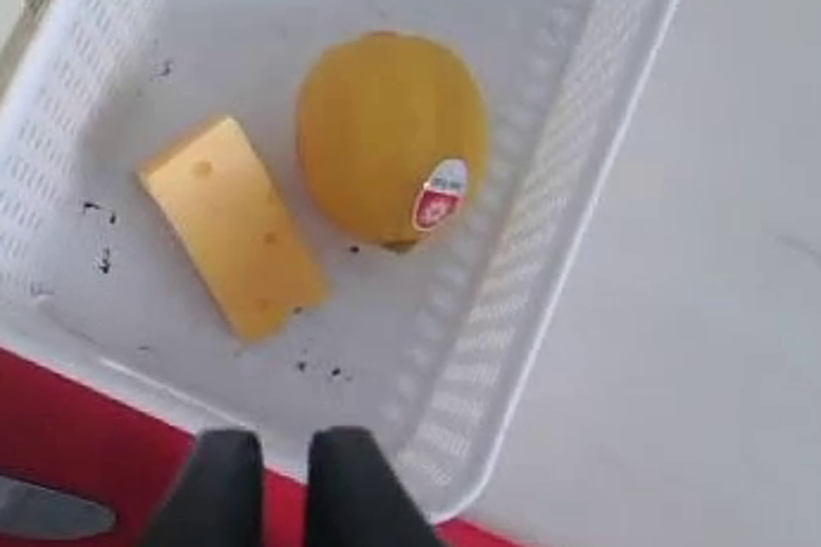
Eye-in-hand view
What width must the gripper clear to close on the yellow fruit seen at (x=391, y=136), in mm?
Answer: The yellow fruit seen at (x=391, y=136) is approximately 55mm in width.
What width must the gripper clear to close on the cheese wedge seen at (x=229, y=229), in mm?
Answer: The cheese wedge seen at (x=229, y=229) is approximately 33mm in width.
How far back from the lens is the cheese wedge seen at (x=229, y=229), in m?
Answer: The estimated depth of the cheese wedge seen at (x=229, y=229) from the camera is 0.350m.
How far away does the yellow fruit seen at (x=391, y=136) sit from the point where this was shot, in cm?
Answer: The camera sees the yellow fruit seen at (x=391, y=136) at a depth of 32.8cm.
